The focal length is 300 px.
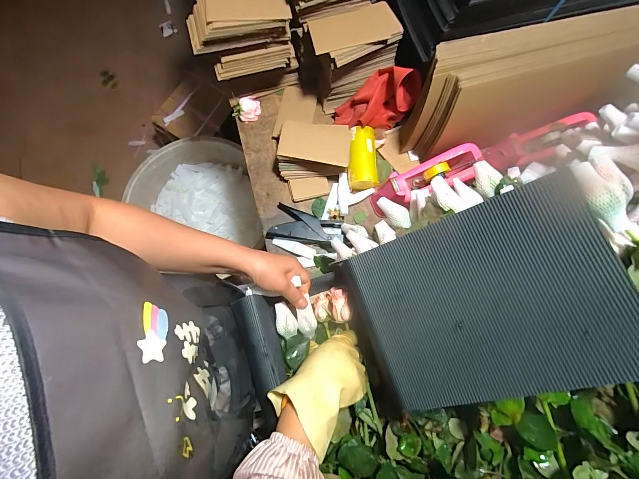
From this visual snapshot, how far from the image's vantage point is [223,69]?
0.60 meters

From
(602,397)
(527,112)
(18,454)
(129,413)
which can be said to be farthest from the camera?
(527,112)

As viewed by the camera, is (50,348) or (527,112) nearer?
(50,348)

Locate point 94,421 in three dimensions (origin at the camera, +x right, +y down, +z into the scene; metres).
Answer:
(-0.132, 0.107, 0.176)

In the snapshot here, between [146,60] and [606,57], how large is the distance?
6.662 feet

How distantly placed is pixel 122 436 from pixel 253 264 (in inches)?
10.64

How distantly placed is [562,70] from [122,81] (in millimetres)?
2044

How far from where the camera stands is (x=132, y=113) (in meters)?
1.66

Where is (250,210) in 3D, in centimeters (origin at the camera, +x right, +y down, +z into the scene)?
(-28.3, -12.0, 122.6)

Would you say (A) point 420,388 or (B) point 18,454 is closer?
(B) point 18,454

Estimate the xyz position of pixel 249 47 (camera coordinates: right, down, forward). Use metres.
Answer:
(-0.134, -0.367, 0.572)

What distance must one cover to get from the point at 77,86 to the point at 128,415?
2.34m

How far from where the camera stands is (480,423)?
0.40 metres

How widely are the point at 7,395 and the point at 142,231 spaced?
10.44 inches

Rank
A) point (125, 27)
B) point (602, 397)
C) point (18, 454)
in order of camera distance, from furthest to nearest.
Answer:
1. point (125, 27)
2. point (602, 397)
3. point (18, 454)

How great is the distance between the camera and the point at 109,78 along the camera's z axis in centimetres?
170.6

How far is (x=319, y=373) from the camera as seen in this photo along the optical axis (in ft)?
1.31

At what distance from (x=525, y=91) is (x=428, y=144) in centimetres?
17.2

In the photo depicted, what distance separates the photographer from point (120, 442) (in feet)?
0.61

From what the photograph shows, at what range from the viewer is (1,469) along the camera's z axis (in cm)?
14.7

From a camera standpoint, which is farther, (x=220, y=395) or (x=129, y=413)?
(x=220, y=395)

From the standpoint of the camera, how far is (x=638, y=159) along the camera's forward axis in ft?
1.08

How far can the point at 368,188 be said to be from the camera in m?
0.63
